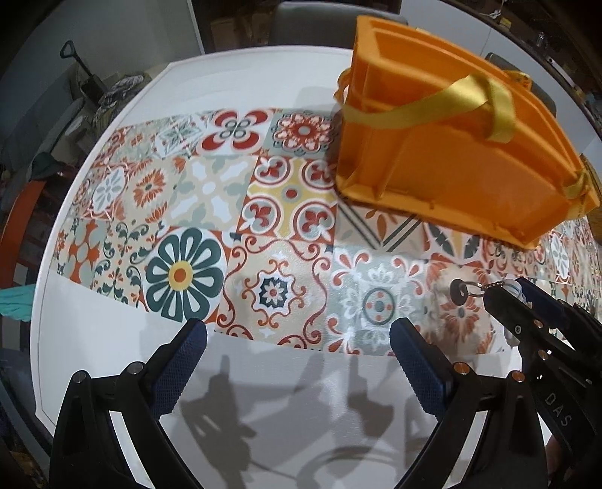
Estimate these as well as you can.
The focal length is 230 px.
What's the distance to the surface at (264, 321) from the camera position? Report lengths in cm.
18.8
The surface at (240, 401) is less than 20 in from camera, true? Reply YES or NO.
YES.
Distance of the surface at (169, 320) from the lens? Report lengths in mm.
188
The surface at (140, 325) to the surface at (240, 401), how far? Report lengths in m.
0.123
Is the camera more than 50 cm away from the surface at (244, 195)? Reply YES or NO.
NO.
